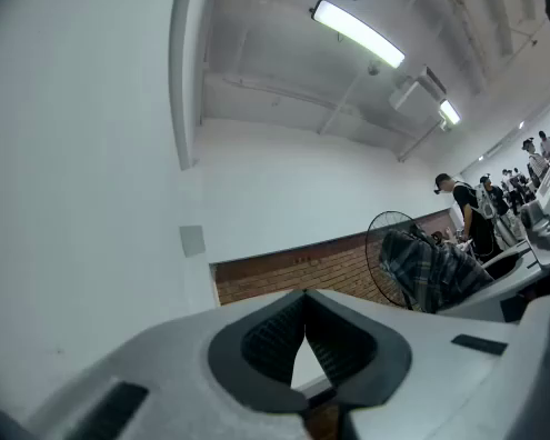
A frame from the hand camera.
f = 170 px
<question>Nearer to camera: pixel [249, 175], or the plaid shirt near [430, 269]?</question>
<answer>The plaid shirt near [430, 269].</answer>
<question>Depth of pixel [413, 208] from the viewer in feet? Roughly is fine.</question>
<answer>8 ft.</answer>
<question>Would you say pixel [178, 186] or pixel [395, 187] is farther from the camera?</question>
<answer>Pixel [395, 187].</answer>
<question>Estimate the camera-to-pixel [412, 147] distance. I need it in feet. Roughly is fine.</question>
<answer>10 ft.</answer>
